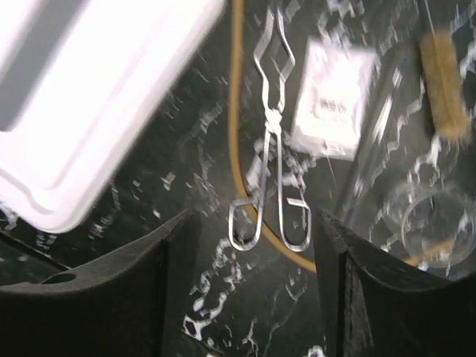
If a cursor that belongs on the white packet near x=338, y=67 sat on the white lid instead, which way would it be off, left or right?
left
If the image is rotated 180 degrees, which side of the white packet near x=338, y=67 does the white lid end up on: right or left?
right
